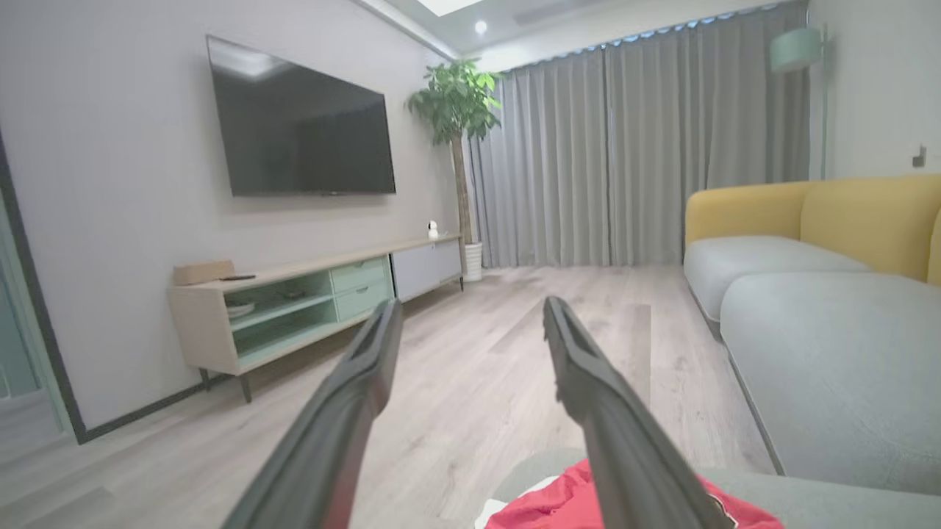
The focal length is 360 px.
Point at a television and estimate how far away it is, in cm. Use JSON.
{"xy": [301, 132], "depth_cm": 197.1}
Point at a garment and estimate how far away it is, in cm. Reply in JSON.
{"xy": [559, 507], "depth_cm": 31.4}
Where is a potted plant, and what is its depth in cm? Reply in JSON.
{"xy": [456, 110], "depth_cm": 304.4}
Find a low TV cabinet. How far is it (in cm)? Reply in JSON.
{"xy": [294, 301], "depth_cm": 178.9}
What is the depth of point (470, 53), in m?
3.76
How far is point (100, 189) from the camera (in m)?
1.30
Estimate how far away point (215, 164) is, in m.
1.67
